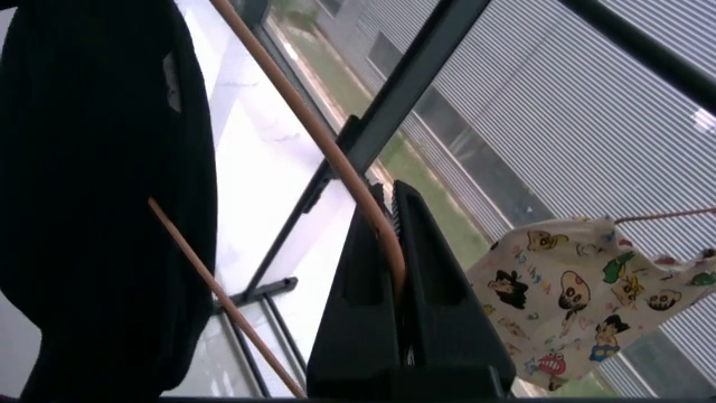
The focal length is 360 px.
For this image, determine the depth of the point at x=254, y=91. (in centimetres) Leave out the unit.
197
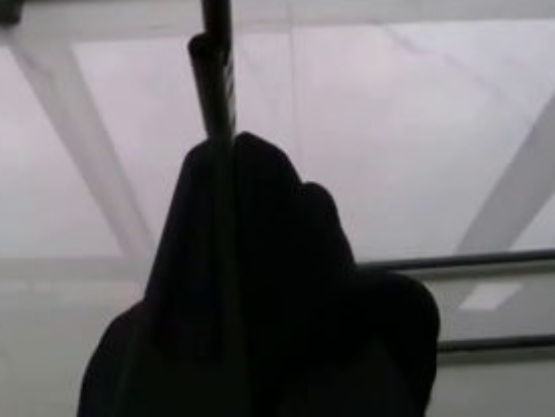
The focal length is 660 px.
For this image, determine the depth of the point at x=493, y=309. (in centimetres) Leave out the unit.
115
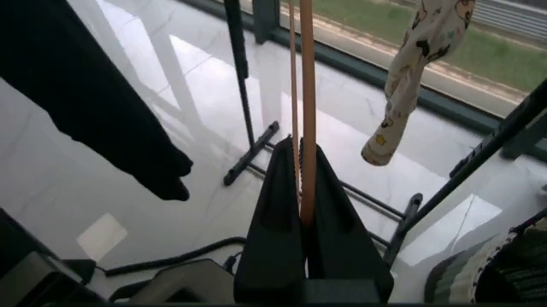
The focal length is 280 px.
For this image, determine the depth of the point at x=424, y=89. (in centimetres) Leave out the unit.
142
